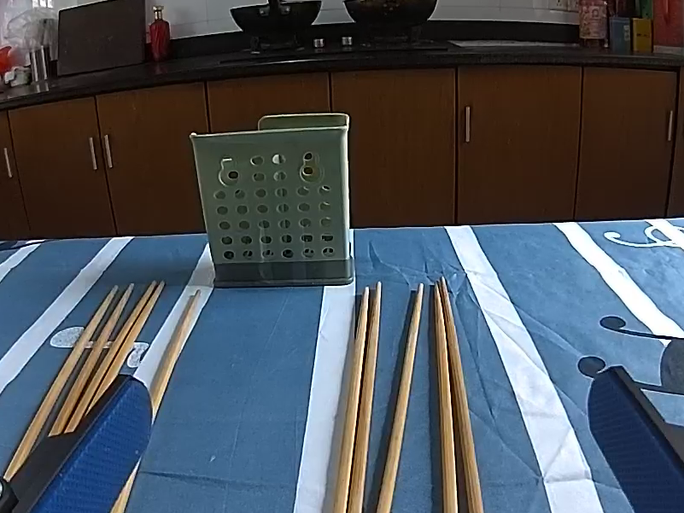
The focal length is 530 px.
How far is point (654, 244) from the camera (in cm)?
53.7
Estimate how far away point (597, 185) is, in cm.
168.0
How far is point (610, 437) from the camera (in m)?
0.099
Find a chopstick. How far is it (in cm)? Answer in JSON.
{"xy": [412, 335], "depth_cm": 38.9}
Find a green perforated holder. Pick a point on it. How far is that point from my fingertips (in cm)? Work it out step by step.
Where the fingertips would meet: at (376, 370), depth ≈ 12.9 cm
Green perforated holder: at (275, 184), depth ≈ 43.9 cm
Forward = object depth - fingertip depth = 43.9 - 12.9 = 31.0 cm
Right of the fingertips ≈ -8.2 cm
Down from the fingertips ≈ -7.0 cm
Straight-line distance = sqrt(forward^2 + right^2 + down^2) = sqrt(31.0^2 + (-8.2)^2 + (-7.0)^2) = 32.8 cm
